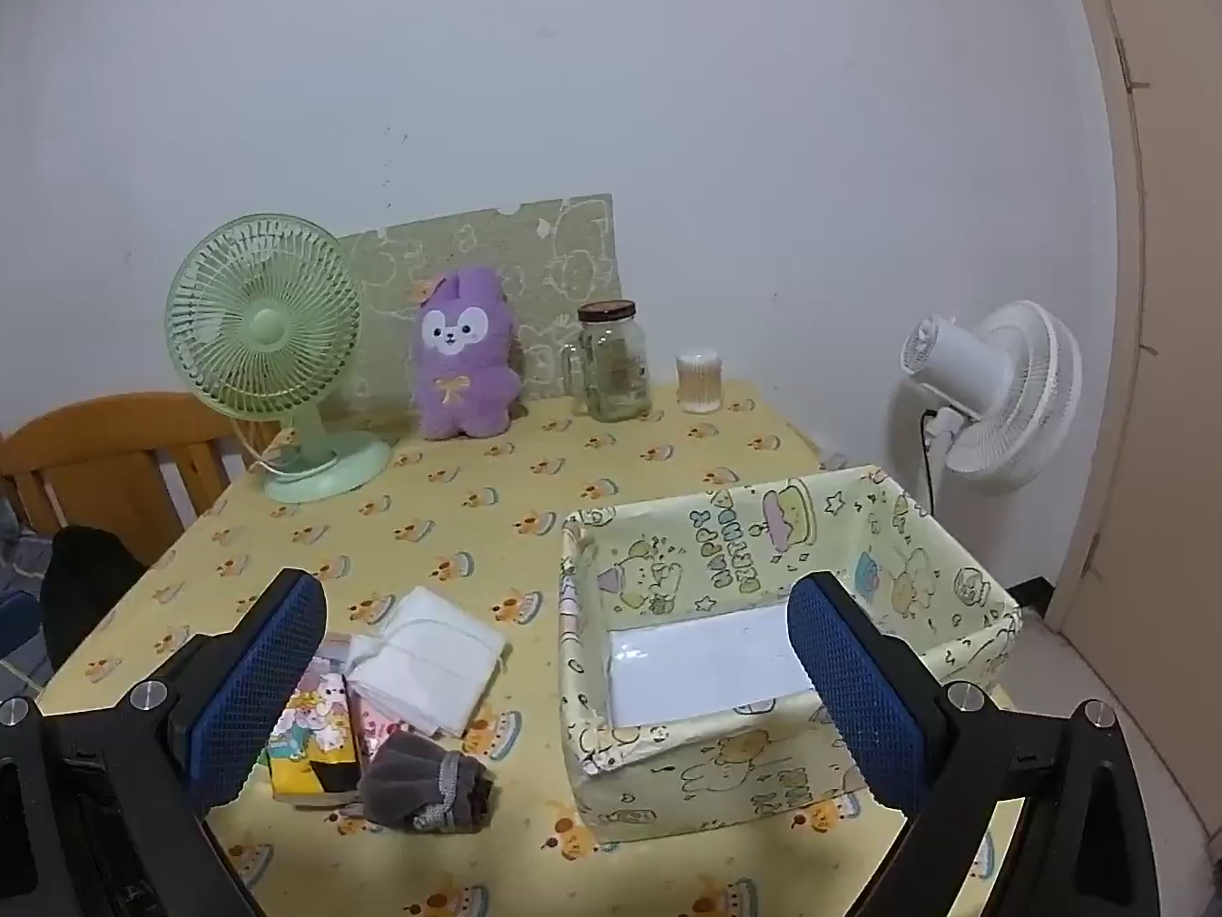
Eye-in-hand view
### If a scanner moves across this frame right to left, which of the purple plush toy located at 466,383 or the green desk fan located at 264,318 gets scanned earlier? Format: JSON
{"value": "the purple plush toy"}

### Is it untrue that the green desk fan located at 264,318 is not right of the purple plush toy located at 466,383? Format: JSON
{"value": "no"}

